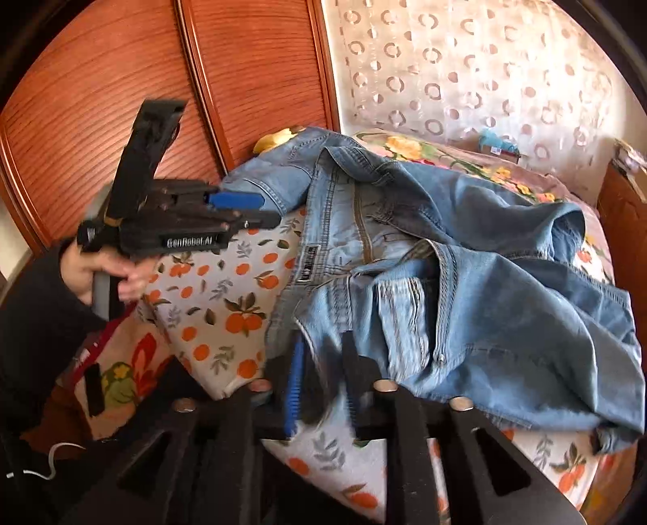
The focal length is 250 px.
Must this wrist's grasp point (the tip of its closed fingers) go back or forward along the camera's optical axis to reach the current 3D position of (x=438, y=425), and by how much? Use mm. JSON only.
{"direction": "back", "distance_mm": 70}

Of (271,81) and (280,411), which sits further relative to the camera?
(271,81)

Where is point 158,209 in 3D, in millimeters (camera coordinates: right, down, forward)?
(-137, -56, 173)

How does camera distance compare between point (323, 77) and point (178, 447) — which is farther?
point (323, 77)

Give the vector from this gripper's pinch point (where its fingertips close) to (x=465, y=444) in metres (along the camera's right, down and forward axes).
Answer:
(0.036, 0.007, -0.084)

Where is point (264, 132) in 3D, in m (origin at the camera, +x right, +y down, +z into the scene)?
(-0.235, -0.590, 0.889)

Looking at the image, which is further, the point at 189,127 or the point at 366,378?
the point at 189,127

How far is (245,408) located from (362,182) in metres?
0.402

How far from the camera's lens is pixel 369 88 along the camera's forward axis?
5.386 feet

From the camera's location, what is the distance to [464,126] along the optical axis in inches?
56.80

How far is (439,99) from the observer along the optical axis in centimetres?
139.8

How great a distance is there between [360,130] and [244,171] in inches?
79.58

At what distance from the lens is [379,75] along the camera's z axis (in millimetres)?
1505

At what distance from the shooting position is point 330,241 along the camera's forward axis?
34.0cm

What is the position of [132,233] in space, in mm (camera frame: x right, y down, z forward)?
(-156, -35, 161)

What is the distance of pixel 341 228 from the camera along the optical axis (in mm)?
358

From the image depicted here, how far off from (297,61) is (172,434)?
50.73 inches

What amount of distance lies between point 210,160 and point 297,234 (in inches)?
25.56

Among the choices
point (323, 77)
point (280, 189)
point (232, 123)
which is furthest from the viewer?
point (323, 77)

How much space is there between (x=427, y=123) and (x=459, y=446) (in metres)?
2.171

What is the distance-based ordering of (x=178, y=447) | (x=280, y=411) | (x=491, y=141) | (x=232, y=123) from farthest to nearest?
1. (x=491, y=141)
2. (x=232, y=123)
3. (x=280, y=411)
4. (x=178, y=447)

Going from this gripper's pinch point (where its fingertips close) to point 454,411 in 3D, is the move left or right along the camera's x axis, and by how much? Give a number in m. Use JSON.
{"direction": "right", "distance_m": 0.039}

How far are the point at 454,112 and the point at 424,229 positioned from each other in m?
1.843

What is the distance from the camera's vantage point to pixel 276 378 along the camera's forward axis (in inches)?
3.26

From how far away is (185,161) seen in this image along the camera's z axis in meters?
0.691

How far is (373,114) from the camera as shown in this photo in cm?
181.4

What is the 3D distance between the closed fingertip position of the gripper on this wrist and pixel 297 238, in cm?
24.9
